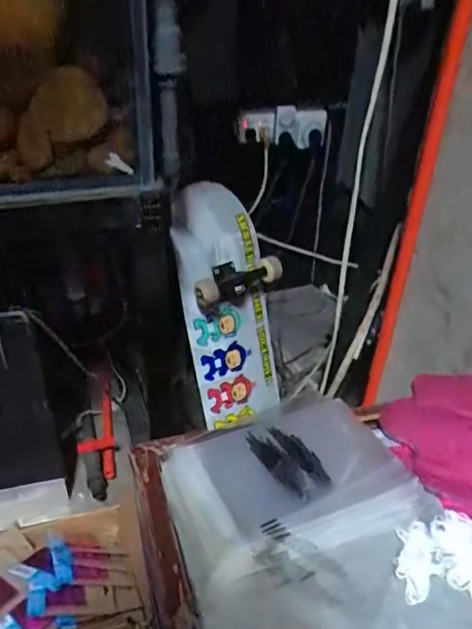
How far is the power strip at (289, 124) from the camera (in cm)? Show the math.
Opposite edges: (237, 122), (325, 130)
Real size ≈ 25.1 cm
Size in the image = √((325 - 237)² + (130 - 122)²) = 88 px
Focal length ≈ 560 px
Distance = focal length · real size / size in the image = 560 · 25.1 / 88 = 159.7 cm
